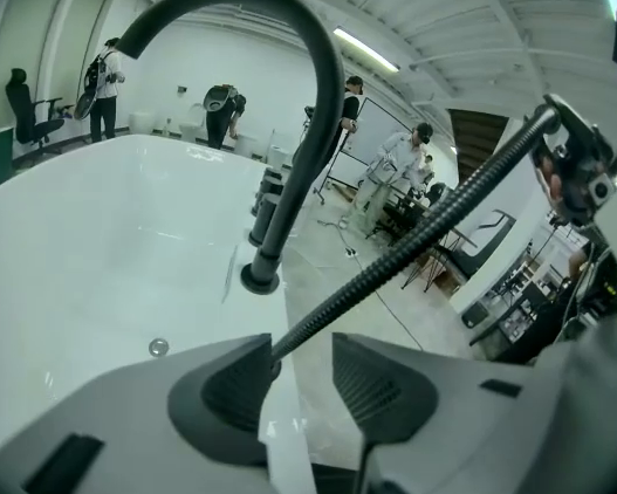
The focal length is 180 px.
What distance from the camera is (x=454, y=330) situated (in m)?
1.322

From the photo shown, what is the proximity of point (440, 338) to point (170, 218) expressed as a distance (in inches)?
79.17

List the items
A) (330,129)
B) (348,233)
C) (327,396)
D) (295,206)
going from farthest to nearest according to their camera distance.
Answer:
(348,233) → (327,396) → (295,206) → (330,129)

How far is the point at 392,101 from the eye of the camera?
2960 millimetres

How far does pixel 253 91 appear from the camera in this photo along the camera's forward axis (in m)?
2.575

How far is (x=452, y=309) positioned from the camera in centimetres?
163.6

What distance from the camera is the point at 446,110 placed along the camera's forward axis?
2334mm

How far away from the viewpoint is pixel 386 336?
37.95 inches

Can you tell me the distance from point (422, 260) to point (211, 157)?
2527 millimetres

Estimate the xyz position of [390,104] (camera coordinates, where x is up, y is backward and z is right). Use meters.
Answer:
(3.113, -3.065, 1.798)

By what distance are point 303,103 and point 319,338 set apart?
3.829 m

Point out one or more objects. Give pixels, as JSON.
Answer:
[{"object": "ribbed hose", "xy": [402, 253]}]

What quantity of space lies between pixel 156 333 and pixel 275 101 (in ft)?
12.581

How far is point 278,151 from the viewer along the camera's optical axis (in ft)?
9.450

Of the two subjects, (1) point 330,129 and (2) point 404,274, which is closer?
(1) point 330,129

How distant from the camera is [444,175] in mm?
3799

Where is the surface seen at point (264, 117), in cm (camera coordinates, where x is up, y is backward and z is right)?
(249.6, -290.6, -84.3)

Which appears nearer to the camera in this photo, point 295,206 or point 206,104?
point 295,206
